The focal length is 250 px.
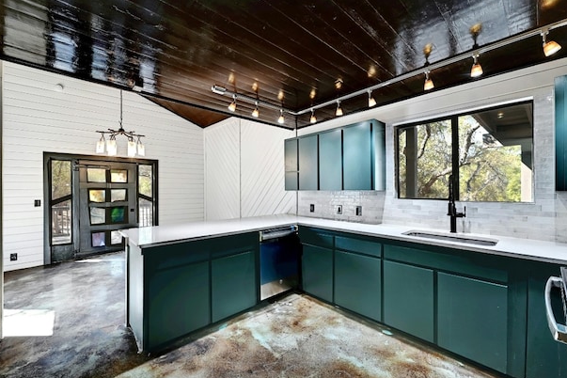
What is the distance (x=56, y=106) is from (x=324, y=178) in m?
5.15

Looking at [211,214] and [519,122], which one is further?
[211,214]

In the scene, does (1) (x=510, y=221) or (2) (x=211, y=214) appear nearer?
(1) (x=510, y=221)

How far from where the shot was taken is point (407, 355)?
203 cm

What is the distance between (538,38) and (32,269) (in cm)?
714

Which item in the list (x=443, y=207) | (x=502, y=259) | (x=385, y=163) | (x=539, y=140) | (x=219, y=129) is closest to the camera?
(x=502, y=259)

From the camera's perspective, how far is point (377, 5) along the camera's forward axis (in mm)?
1447

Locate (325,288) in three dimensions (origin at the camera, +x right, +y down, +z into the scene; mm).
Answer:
(497, 1160, 2881)

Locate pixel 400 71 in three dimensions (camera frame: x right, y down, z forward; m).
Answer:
(1.09, -1.09, 2.31)

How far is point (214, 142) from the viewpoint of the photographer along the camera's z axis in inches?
252

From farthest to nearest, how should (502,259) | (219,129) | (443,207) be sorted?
1. (219,129)
2. (443,207)
3. (502,259)

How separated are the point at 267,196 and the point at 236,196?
1.16m

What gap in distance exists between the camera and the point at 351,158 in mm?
3068

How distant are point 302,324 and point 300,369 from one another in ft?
2.06

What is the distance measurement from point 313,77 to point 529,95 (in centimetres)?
189

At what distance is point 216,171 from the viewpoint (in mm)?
6326

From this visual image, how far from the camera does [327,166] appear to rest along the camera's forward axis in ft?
10.9

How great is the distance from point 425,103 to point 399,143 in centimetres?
52

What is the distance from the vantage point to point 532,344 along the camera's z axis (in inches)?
63.4

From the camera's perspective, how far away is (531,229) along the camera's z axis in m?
2.10

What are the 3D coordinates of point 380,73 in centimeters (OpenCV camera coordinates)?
(92, -110, 236)

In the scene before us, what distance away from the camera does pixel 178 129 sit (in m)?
6.34

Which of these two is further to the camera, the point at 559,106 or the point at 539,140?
the point at 539,140
